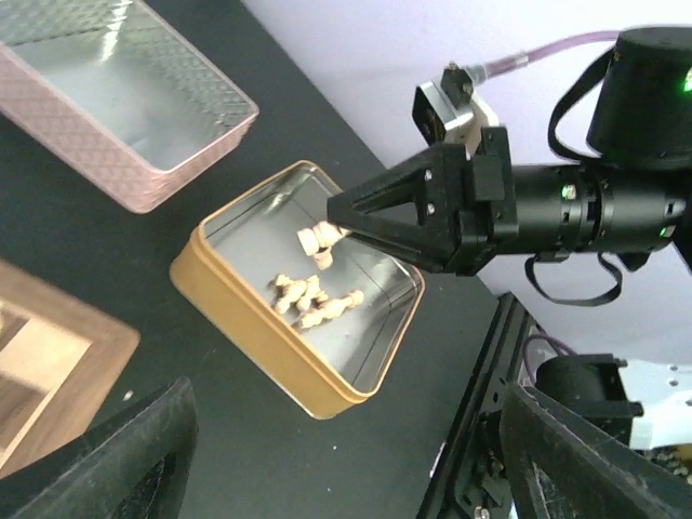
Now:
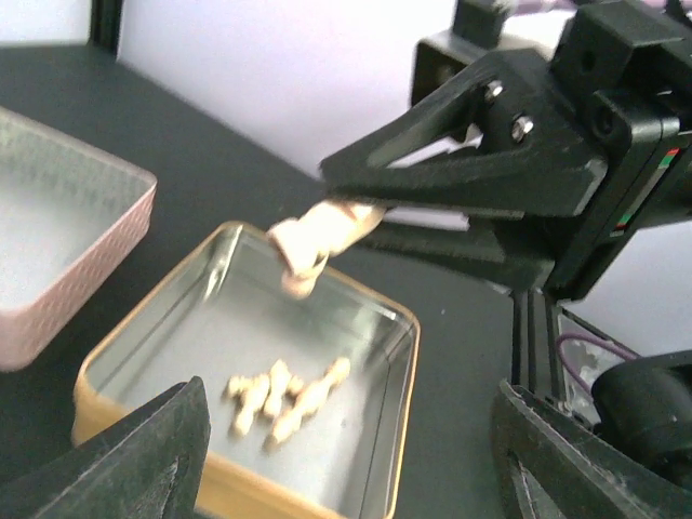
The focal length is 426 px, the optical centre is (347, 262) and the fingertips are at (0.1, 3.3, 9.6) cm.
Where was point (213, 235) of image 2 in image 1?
[292, 166]
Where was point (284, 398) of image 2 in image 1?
[312, 302]
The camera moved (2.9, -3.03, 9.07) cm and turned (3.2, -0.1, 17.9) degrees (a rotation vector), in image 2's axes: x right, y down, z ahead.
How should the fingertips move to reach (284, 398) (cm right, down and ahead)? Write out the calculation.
Match in image 1: (312, 302)
Lens distortion: small
With the camera's turn undone = (312, 302) rotated by (-3.2, 0.1, -17.9) degrees = (330, 335)
Shift in y = 335 - 398 = -63 px
Pixels from centre = 335 - 262 = 73 px
Depth = (focal length × move down - pixels from centre × move ahead) / shift = (426 × (-3.03) - 73 × 9.07) / (-63) = (-1290.78 - 662.11) / (-63) = -1952.89 / (-63) = 31.0 cm
Right of the camera = (x - centre x) × depth / focal length = (284 - 347) × 31.0 / 426 = -4.6 cm
Down from the camera = (y - centre y) × depth / focal length = (398 - 262) × 31.0 / 426 = 9.9 cm
Offset = (right, down, depth) - fingertips = (-4.6, 9.9, 31.0) - (0.1, 3.3, 9.6) = (-4.7, 6.6, 21.4) cm
Is that point where the fingertips would close? no
